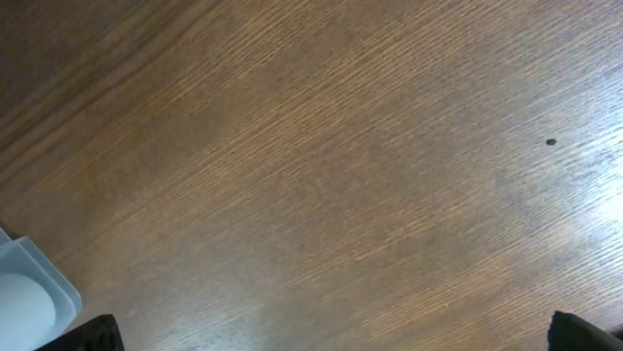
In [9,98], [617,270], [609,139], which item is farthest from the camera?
[9,98]

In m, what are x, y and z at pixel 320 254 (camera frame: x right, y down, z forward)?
(0.006, 0.054, 0.289)

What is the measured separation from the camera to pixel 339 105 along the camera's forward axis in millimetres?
257

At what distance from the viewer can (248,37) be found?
0.254 m

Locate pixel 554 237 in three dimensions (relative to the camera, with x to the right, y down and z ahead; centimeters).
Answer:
(15.2, 3.9, 25.7)

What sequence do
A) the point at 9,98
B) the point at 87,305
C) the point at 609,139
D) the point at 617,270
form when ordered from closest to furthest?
the point at 609,139 < the point at 617,270 < the point at 9,98 < the point at 87,305

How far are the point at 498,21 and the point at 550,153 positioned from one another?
3.24 inches

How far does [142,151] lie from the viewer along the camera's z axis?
0.950 ft

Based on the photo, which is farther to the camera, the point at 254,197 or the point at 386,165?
the point at 254,197

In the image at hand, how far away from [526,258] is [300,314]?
0.521 ft

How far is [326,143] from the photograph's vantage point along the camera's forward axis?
265 millimetres

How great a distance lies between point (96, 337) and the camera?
8.8 cm

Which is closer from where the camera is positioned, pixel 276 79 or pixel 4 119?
pixel 276 79

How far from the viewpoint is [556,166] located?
24.5cm

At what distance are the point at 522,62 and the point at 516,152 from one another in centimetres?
5.2

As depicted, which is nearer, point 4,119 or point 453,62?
point 453,62

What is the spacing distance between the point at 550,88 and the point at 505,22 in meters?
0.045

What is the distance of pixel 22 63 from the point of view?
28.6 centimetres

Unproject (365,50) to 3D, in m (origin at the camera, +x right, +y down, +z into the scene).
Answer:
(0.032, -0.072, 0.245)

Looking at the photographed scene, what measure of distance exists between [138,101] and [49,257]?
15.2 centimetres

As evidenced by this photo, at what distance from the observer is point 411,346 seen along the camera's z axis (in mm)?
298

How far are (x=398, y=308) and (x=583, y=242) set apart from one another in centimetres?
12.4

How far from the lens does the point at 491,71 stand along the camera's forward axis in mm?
236
